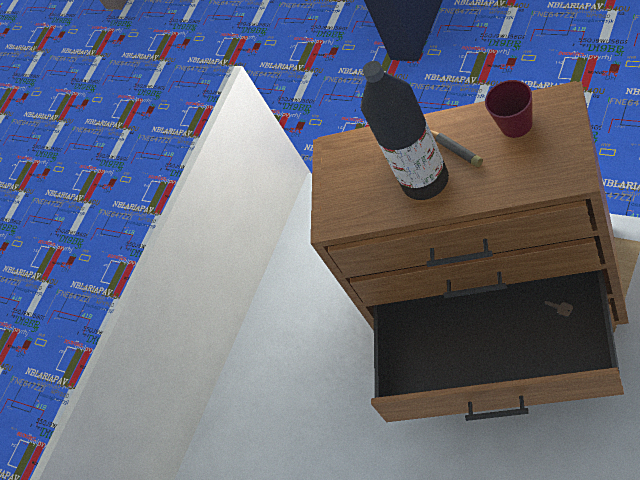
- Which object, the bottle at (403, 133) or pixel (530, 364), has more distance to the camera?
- pixel (530, 364)
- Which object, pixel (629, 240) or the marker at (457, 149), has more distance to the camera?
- pixel (629, 240)
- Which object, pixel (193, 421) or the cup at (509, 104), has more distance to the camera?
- pixel (193, 421)
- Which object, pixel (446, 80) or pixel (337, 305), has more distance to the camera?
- pixel (446, 80)
